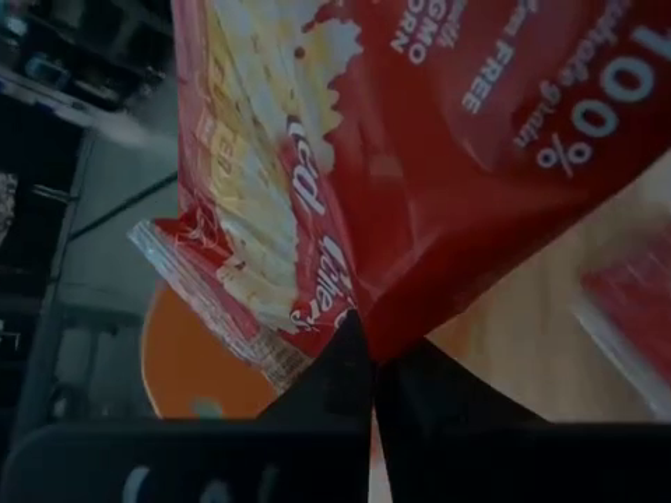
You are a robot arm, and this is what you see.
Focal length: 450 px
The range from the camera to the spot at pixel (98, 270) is 3.4 m.
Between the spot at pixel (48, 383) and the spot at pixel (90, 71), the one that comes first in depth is the spot at pixel (48, 383).
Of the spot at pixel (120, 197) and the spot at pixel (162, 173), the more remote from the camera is the spot at pixel (120, 197).
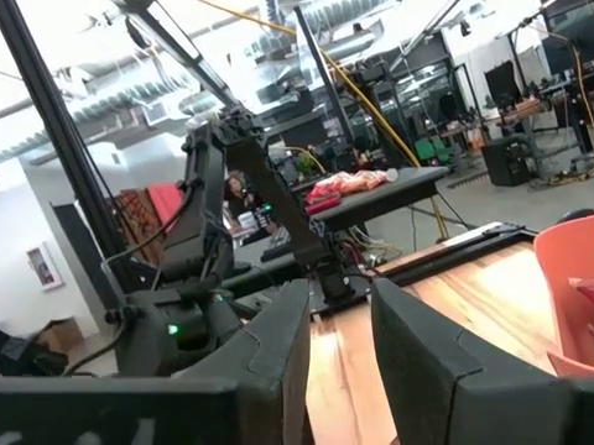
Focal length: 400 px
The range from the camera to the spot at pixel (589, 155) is 3.6 m.
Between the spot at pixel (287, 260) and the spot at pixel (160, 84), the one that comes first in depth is the spot at pixel (287, 260).
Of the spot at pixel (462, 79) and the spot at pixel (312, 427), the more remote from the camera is the spot at pixel (462, 79).
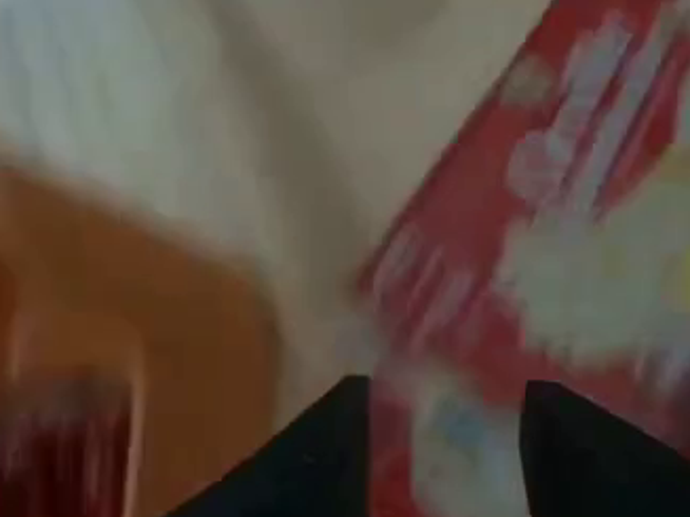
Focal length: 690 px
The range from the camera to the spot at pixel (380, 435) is 0.2 m.
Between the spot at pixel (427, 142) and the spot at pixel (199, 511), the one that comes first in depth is the spot at pixel (199, 511).
